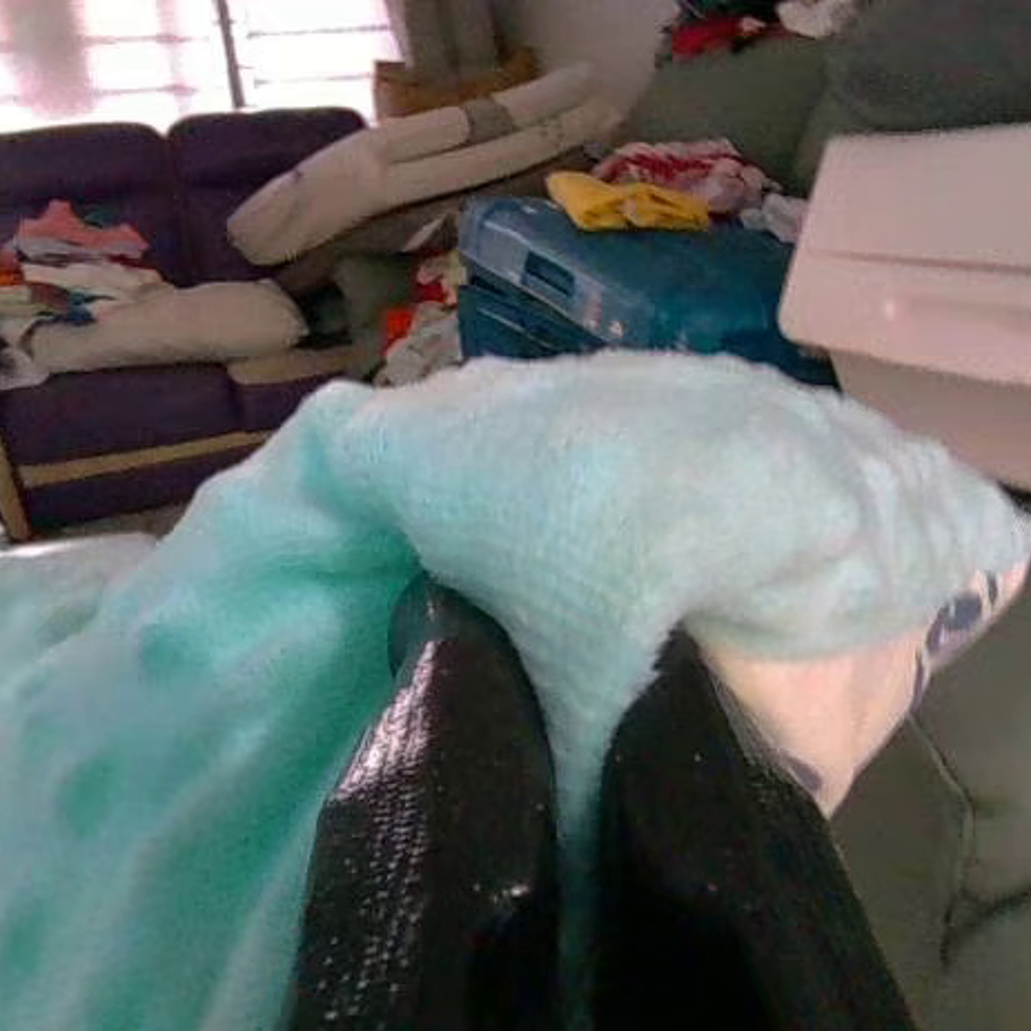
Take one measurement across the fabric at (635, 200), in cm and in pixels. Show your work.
Real size ≈ 19.3 cm
Opposite edges: (557, 200), (702, 200)
Size in the image = 702 - 557 = 145 px
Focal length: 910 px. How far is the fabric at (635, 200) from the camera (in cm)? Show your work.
Depth = focal length · real size / size in the image = 910 · 19.3 / 145 = 121.1 cm
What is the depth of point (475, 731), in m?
0.063
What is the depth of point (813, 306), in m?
0.900
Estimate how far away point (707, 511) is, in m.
0.073
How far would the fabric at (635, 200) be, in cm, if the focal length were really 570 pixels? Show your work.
Depth = focal length · real size / size in the image = 570 · 19.3 / 145 = 75.9 cm
